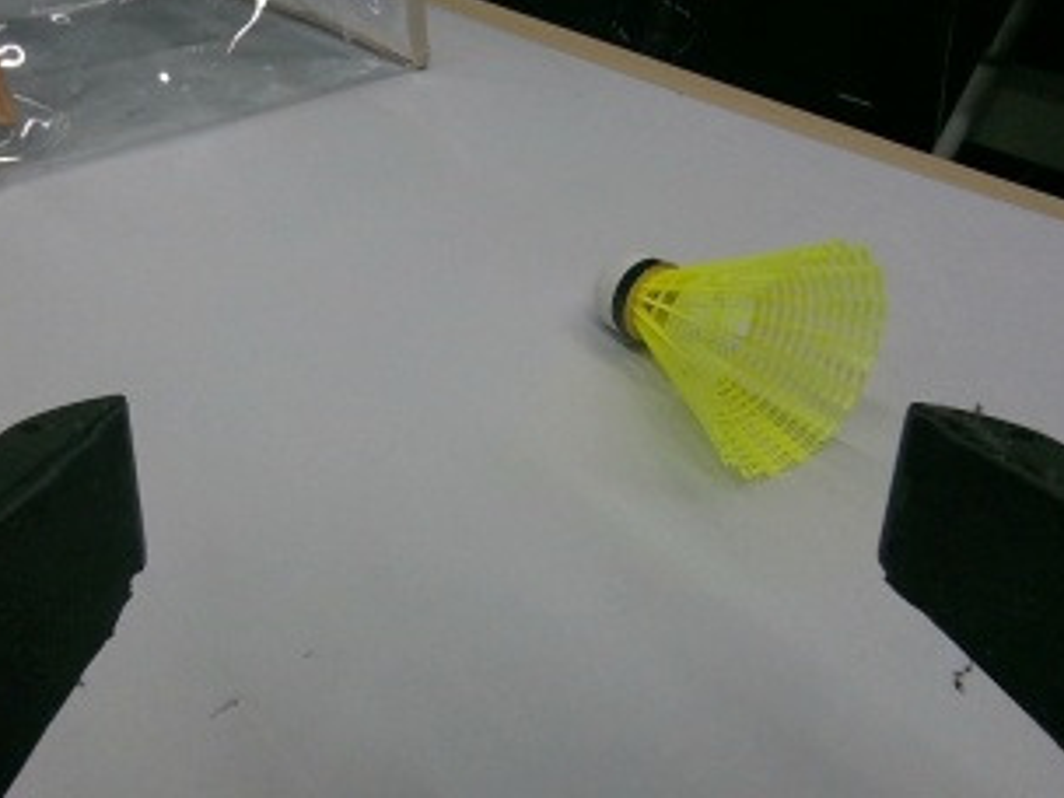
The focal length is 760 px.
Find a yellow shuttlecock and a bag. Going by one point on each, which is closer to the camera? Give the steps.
Yellow shuttlecock: pixel (757, 327), depth ≈ 22.8 cm
Bag: pixel (29, 61), depth ≈ 38.7 cm
Compare the depths: 22.8 < 38.7
Answer: yellow shuttlecock
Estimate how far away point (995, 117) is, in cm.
133.7
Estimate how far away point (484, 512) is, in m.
0.194
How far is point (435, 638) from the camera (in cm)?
16.7
